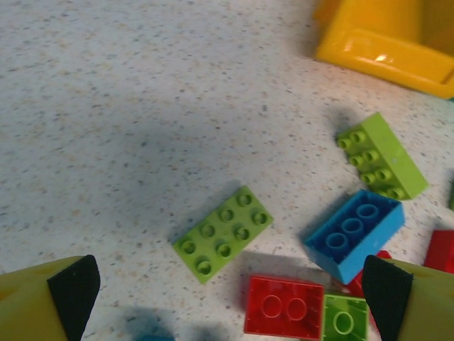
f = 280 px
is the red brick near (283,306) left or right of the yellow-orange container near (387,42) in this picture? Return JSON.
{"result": "left"}
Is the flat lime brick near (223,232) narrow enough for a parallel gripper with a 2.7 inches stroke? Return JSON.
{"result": true}
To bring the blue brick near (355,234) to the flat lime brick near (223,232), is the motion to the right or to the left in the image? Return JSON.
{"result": "left"}
